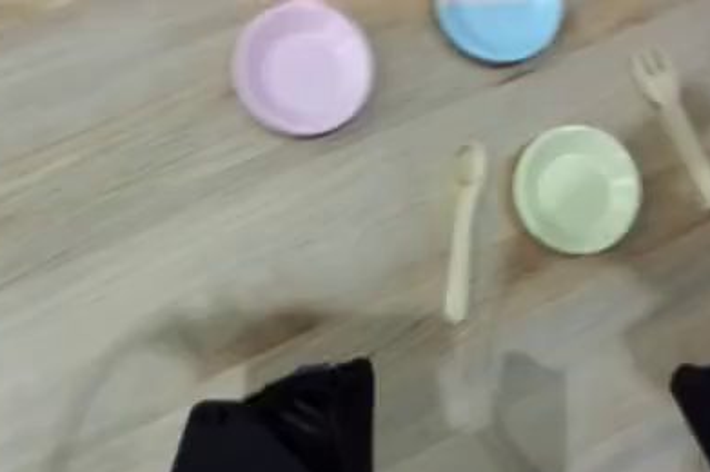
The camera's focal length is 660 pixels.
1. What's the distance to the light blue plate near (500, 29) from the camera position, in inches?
16.2 inches.
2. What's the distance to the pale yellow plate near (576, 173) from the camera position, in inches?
16.1 inches.
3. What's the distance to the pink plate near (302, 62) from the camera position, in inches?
15.4 inches.
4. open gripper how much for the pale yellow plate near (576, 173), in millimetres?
80 millimetres.
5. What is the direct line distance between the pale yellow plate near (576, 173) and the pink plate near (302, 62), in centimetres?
17.9 centimetres.
